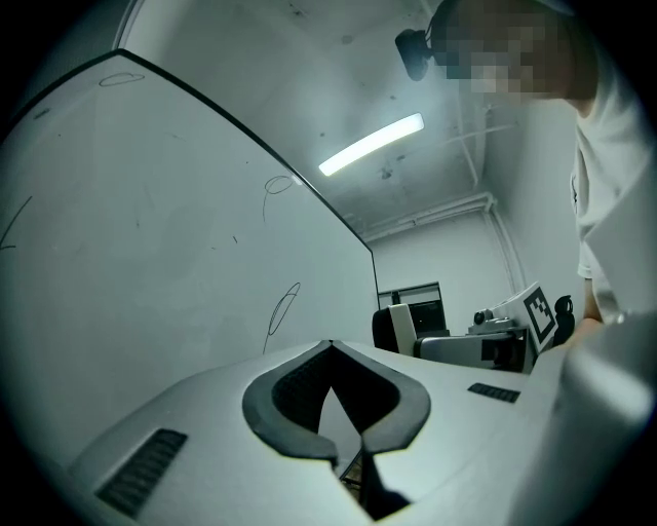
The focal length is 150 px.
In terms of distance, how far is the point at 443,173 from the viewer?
70.53 inches

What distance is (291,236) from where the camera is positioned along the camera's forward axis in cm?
32.2

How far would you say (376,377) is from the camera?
0.064 meters

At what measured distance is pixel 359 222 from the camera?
288.1 cm

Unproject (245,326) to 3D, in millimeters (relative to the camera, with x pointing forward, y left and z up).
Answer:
(192, 115, -89)

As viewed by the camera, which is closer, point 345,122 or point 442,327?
point 345,122

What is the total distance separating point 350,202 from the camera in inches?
101.00

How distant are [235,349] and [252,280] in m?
0.100

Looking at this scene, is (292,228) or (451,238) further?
(451,238)

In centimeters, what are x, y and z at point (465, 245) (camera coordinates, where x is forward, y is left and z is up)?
(212.4, -232.6, 30.1)

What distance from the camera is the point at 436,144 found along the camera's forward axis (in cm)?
145.5

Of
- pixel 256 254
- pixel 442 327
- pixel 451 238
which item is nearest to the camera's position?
pixel 256 254

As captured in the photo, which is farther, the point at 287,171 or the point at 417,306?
the point at 417,306

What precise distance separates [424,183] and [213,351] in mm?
2790

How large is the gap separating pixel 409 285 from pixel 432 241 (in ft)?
2.898

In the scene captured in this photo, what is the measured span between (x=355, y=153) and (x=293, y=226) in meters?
1.539

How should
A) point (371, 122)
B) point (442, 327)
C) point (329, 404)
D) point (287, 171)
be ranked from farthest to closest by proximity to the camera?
point (442, 327) > point (371, 122) > point (287, 171) > point (329, 404)

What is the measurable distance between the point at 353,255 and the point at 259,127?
92.14 inches

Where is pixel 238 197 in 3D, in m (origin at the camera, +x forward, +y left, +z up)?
(0.226, 0.150, 0.108)

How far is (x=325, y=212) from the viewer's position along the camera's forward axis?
0.496 metres

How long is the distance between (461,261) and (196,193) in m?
3.085

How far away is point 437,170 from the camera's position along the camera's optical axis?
1.766m

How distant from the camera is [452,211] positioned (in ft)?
7.087
